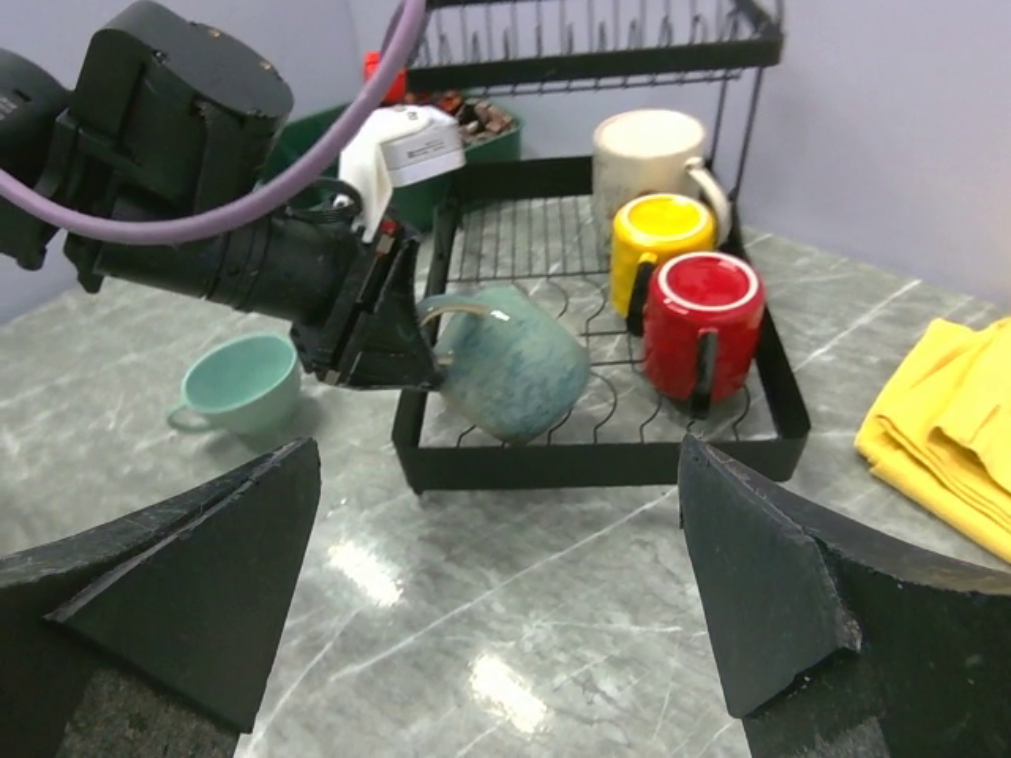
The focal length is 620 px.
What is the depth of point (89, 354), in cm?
63.9
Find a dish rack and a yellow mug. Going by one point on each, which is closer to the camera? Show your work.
Dish rack: at (514, 220), depth ≈ 72.2 cm
Yellow mug: at (657, 228), depth ≈ 51.0 cm
Comparison: 51.0 < 72.2
Closer: yellow mug
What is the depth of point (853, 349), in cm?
54.5
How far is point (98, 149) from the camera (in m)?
0.25
